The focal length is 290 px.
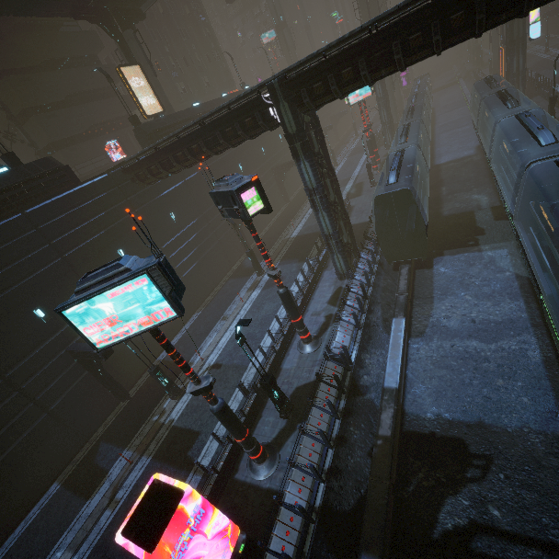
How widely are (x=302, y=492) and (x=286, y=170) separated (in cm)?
3455

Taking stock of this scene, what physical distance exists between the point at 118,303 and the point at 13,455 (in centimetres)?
1402

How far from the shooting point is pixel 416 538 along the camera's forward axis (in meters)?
8.97

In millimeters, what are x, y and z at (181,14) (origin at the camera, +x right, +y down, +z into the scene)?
(-14270, -38536, 43456)

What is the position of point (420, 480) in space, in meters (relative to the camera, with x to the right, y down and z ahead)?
(4.90, 6.99, 10.13)

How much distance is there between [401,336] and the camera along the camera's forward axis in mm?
14631

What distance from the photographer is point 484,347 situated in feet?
43.2

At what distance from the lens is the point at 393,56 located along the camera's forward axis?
11840mm

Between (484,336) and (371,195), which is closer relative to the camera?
(484,336)

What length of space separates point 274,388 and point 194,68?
47.0 metres

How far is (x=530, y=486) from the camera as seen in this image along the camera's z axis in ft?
29.3

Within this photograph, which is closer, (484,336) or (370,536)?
(370,536)

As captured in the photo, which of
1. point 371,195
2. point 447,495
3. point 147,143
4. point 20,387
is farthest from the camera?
point 371,195

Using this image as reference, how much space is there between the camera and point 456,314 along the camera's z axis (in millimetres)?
15267

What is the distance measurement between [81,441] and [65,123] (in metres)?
27.9

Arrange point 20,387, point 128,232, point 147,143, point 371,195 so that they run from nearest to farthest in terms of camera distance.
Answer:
1. point 20,387
2. point 128,232
3. point 147,143
4. point 371,195

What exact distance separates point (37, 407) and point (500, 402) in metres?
21.5

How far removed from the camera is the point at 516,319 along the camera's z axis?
1371 cm

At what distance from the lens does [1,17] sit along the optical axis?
24589mm

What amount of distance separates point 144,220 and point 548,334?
2436cm

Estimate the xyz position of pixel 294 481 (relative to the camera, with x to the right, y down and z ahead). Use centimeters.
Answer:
(52, 698, 1002)

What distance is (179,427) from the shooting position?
15.0 meters

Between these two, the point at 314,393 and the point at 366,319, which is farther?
the point at 366,319
